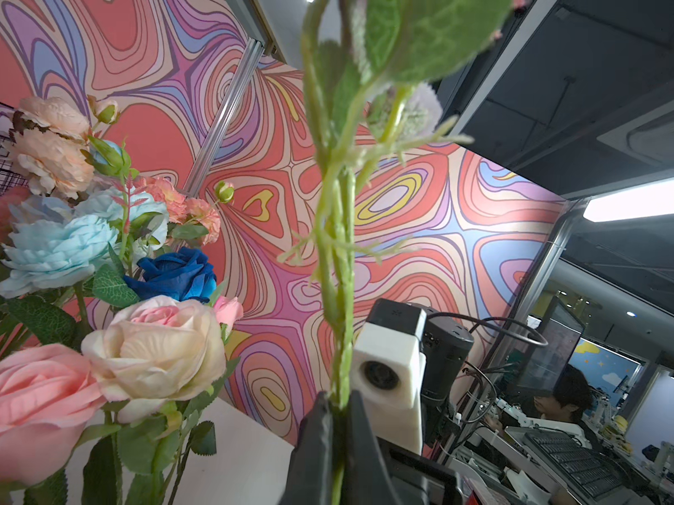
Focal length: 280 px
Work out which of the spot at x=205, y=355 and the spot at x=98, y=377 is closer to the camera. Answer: the spot at x=98, y=377
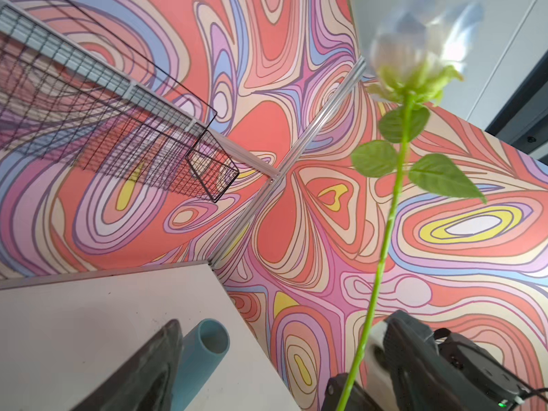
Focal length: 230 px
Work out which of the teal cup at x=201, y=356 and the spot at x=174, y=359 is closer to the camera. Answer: the spot at x=174, y=359
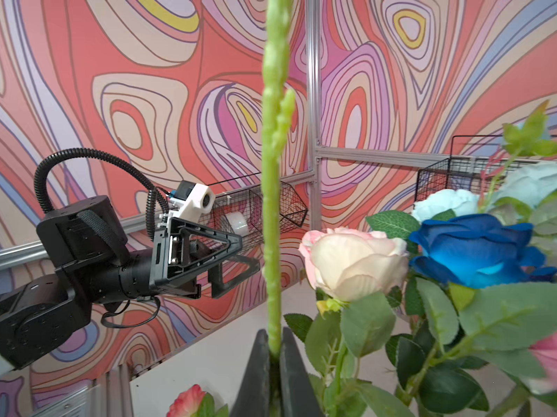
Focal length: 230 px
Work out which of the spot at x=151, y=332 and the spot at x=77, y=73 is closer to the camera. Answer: the spot at x=77, y=73
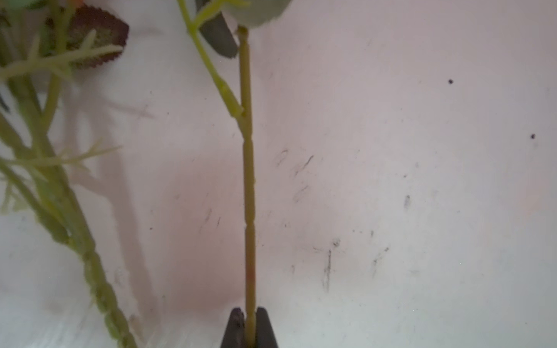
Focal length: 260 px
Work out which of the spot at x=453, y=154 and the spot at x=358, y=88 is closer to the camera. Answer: the spot at x=358, y=88
